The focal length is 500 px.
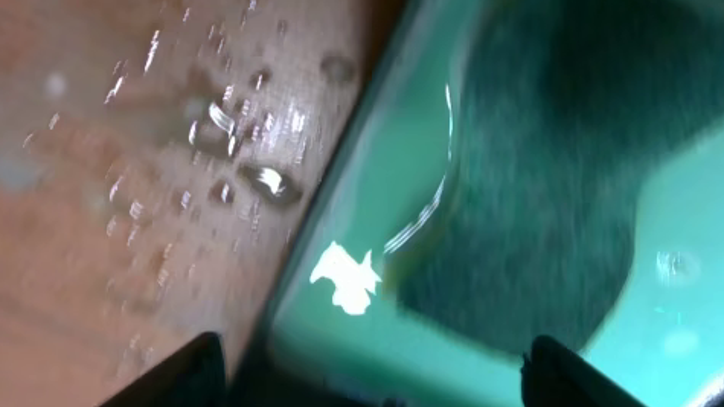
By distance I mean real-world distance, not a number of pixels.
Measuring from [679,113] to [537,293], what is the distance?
6.3 centimetres

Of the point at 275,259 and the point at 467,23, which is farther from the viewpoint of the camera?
the point at 275,259

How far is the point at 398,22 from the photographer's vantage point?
13.9cm

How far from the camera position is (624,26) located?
0.11 metres

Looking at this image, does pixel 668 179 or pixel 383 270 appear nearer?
pixel 668 179

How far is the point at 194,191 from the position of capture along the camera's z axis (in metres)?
0.17

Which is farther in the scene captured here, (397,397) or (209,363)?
(397,397)

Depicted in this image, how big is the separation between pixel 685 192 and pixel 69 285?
0.749 feet

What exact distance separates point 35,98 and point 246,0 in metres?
0.08

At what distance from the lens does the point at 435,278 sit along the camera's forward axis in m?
0.15

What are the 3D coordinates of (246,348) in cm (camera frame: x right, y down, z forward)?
(-4.8, 6.0, 20.9)

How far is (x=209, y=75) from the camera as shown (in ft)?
0.50

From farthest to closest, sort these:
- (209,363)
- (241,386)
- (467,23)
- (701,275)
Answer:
(241,386) > (701,275) > (467,23) > (209,363)

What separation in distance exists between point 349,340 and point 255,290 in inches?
1.66

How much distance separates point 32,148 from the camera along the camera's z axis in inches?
6.74

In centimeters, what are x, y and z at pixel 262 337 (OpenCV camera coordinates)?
(-4.0, 5.4, 20.1)

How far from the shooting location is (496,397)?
20.7 centimetres

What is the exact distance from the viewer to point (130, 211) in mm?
181

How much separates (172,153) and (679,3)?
0.15m

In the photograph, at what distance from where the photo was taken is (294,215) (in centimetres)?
17.6

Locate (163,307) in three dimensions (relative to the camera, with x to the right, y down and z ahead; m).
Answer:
(-0.080, 0.042, 0.204)

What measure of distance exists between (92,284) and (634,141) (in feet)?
0.66

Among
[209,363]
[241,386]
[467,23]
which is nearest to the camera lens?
[209,363]
